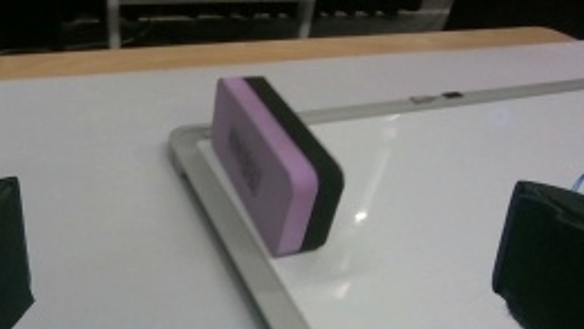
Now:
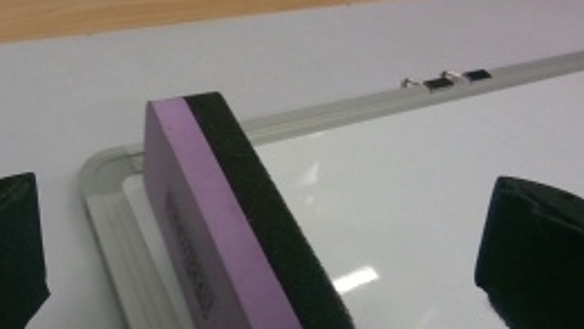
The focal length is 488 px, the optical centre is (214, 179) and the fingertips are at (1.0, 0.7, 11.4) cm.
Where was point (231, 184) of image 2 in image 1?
[272, 113]
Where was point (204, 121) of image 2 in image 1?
[256, 89]
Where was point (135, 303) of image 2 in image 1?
[208, 200]
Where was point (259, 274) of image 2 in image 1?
[288, 146]
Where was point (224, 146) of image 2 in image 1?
[268, 99]
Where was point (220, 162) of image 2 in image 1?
[266, 105]
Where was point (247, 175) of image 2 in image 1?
[282, 110]
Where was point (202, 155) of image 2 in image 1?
[255, 102]
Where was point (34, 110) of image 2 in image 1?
[132, 108]
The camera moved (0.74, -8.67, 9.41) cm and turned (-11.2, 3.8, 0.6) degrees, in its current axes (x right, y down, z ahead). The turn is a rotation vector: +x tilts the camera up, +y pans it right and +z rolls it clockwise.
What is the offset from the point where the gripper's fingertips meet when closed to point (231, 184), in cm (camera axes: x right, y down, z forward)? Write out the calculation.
In image 1: (272, 113)
Lens distortion: small
Corrected for the turn = (272, 113) rotated by (11.2, -3.8, -0.6) degrees = (240, 12)
Disparity in y = 12 - 184 = -172 px
Pixels from centre = 12 - 179 = -167 px
Depth = (focal length * move down - pixels from centre * move ahead) / disparity = (488 * (-8.67) - (-167) * 9.41) / (-172) = (-4230.96 - (-1571.47)) / (-172) = -2659.49 / (-172) = 15.5 cm
Right of the camera = (x - centre x) * depth / focal length = (231 - 214) * 15.5 / 488 = 0.5 cm
Down from the camera = (y - centre y) * depth / focal length = (184 - 179) * 15.5 / 488 = 0.2 cm
Offset = (right, down, depth) - fingertips = (0.5, 0.2, 15.5) - (1.0, 0.7, 11.4) = (-0.5, -0.5, 4.1) cm
Would closing now pinch that exact spot? no
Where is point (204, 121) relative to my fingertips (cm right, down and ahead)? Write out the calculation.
In image 1: (256, 89)
Lens distortion: small
Corrected for the turn = (256, 89) rotated by (11.2, -3.8, -0.6) degrees = (223, -15)
Disparity in y = -15 - 121 = -136 px
Pixels from centre = -15 - 179 = -194 px
Depth = (focal length * move down - pixels from centre * move ahead) / disparity = (488 * (-8.67) - (-194) * 9.41) / (-136) = (-4230.96 - (-1825.54)) / (-136) = -2405.42 / (-136) = 17.7 cm
Right of the camera = (x - centre x) * depth / focal length = (204 - 214) * 17.7 / 488 = -0.4 cm
Down from the camera = (y - centre y) * depth / focal length = (121 - 179) * 17.7 / 488 = -2.1 cm
Offset = (right, down, depth) - fingertips = (-0.4, -2.1, 17.7) - (1.0, 0.7, 11.4) = (-1.4, -2.8, 6.3) cm
Would closing now pinch that exact spot? no
